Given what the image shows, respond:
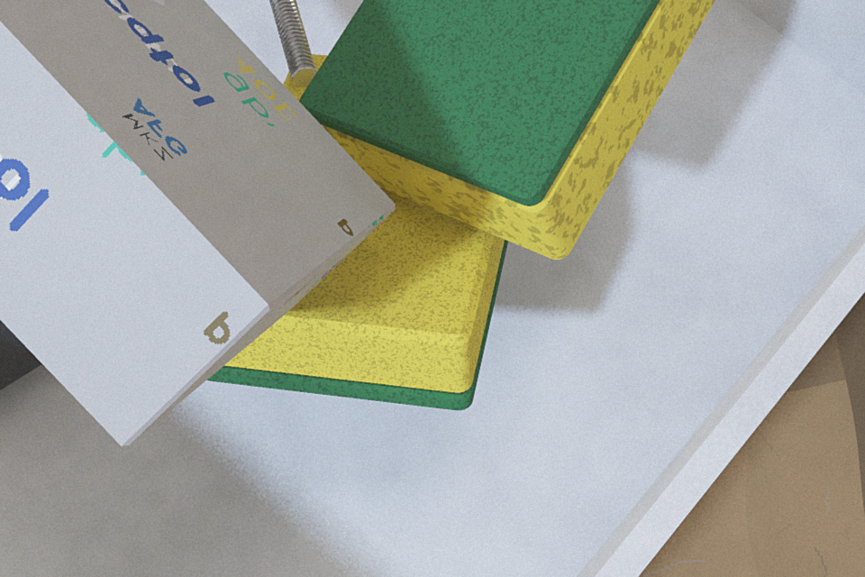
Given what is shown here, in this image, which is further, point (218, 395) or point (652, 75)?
point (218, 395)

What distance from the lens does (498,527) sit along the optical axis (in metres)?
0.41

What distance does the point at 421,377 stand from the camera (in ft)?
1.11

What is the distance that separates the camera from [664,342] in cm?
43.9

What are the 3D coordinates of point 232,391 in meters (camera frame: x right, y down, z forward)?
(-0.062, 0.032, 0.423)

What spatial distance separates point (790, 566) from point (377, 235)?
0.17 meters

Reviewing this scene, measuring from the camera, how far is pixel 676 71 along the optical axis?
47.8cm

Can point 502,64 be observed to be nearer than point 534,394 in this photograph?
Yes

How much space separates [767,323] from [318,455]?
0.15 m

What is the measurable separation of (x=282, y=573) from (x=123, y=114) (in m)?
0.20

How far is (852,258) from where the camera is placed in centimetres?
26.8

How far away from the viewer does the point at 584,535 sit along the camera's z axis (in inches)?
16.28

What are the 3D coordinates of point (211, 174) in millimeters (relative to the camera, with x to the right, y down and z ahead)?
(-41, -21, 252)

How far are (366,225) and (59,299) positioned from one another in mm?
78

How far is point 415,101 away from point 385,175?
2.8 cm

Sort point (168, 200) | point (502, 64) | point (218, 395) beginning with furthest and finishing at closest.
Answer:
point (218, 395) → point (502, 64) → point (168, 200)

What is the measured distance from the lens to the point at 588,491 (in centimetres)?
41.9

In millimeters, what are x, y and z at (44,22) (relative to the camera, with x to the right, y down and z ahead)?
(-69, -47, 243)

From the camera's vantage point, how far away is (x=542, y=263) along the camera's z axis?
0.45 meters

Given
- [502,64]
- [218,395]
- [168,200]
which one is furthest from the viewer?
[218,395]

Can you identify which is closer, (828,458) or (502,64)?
(502,64)

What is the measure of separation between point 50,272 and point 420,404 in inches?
5.05

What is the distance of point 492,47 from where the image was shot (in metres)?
0.33
